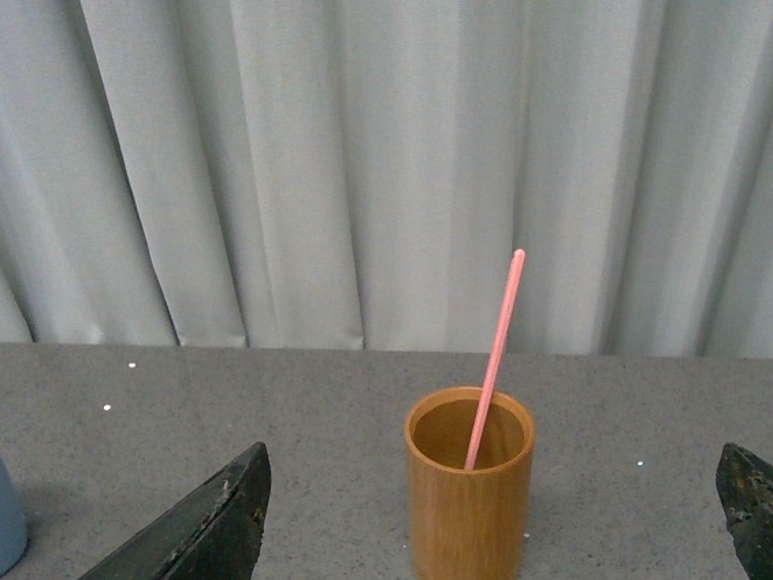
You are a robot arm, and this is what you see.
Find the gripper-frame vertical offset from the pointing axis to the cup at (467,512).
In the gripper frame, the vertical correction needed to align with the cup at (467,512) is 18.4 cm down.
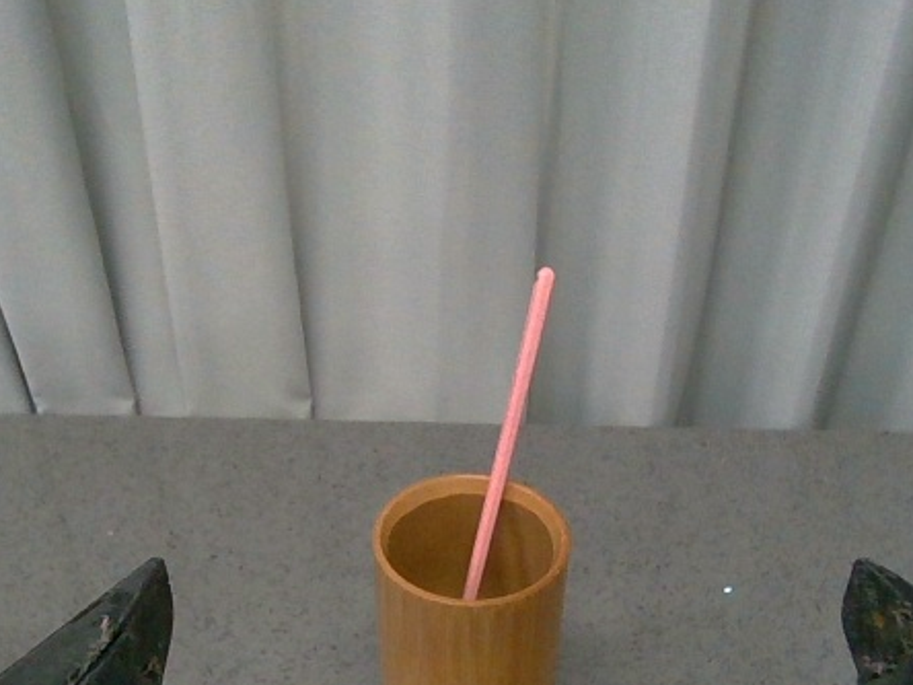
Find the gripper-frame vertical offset from the pointing axis to the cup at (467,665).
In the gripper frame, the vertical correction needed to align with the cup at (467,665) is 18.4 cm down.
